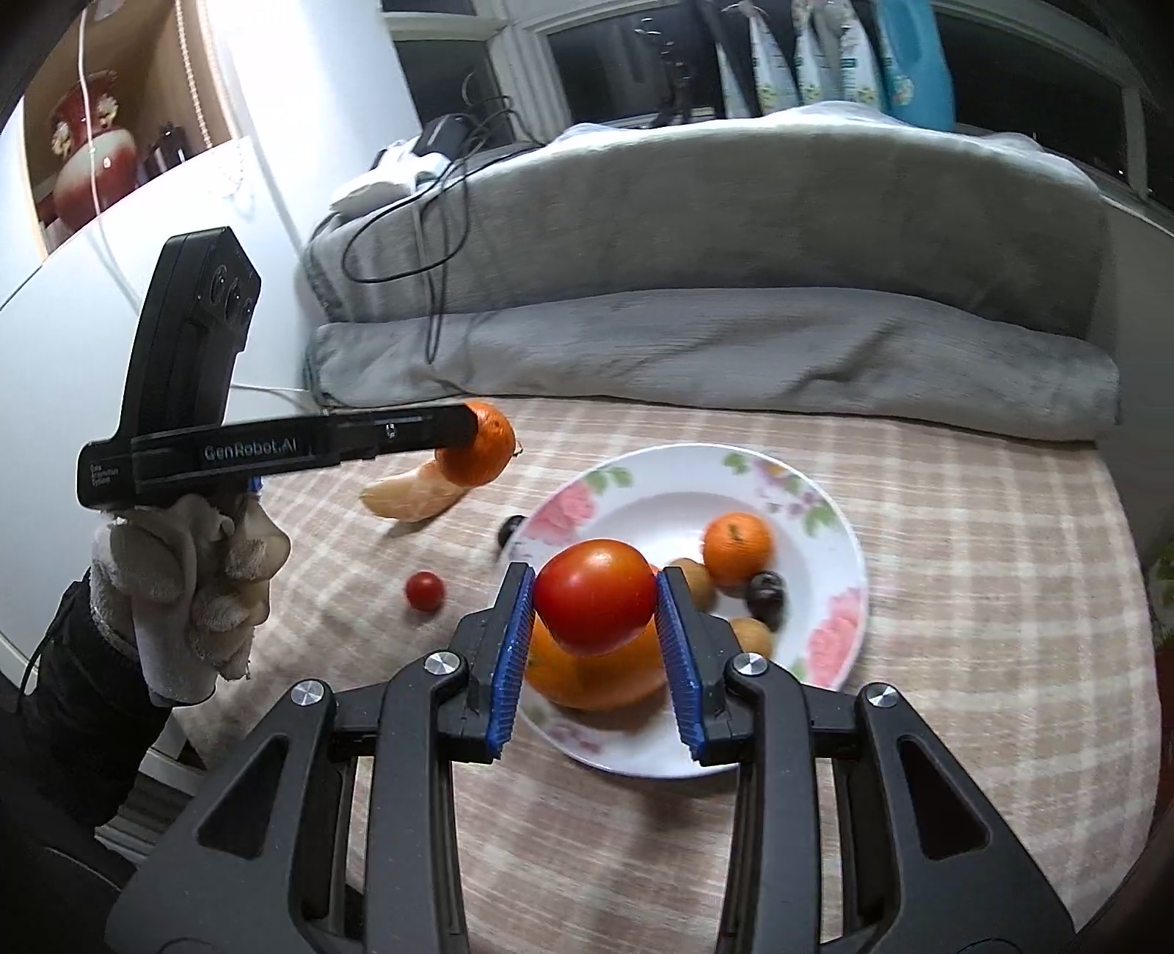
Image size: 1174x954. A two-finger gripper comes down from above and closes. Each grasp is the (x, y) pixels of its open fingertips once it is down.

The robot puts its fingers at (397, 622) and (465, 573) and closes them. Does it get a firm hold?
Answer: Yes

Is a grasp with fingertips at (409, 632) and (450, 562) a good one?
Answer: Yes

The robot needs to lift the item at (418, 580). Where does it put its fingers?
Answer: [[403, 621], [456, 572]]

